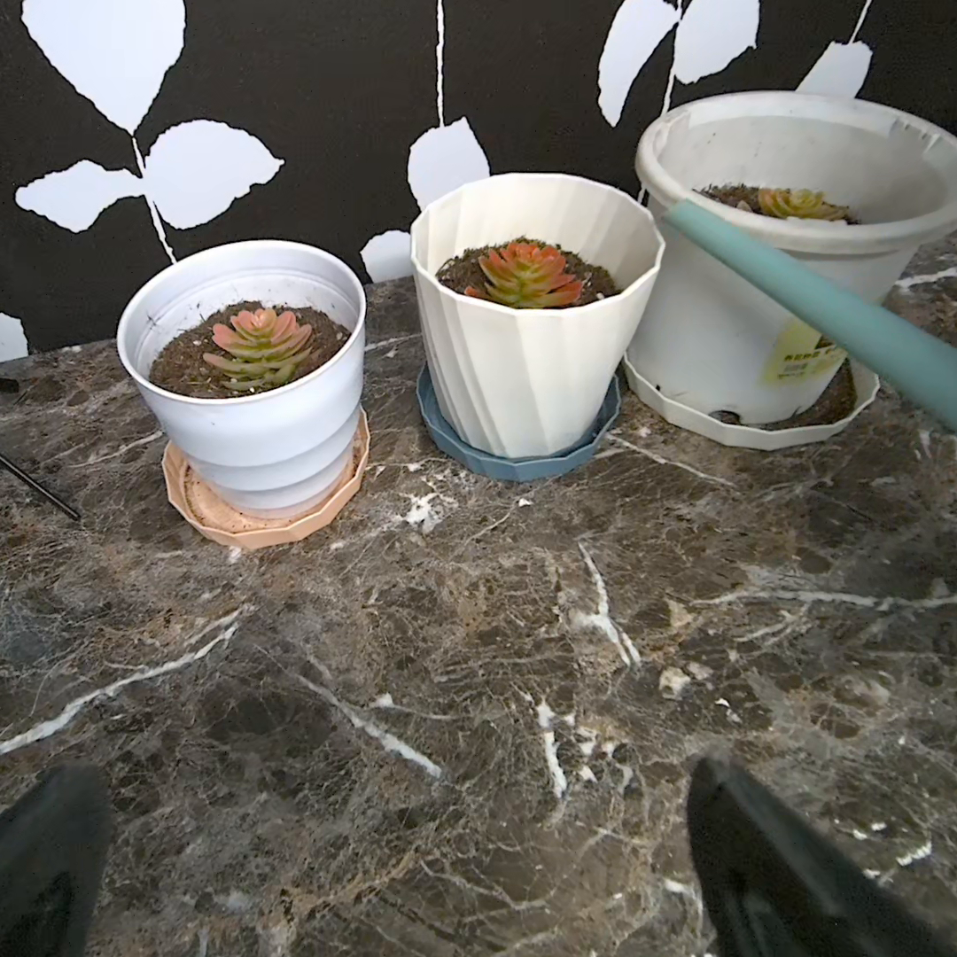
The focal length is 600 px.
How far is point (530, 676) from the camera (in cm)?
30.3
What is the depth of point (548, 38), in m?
0.47
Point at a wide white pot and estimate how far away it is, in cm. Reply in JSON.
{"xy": [525, 366], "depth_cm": 31.3}
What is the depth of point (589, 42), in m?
0.48
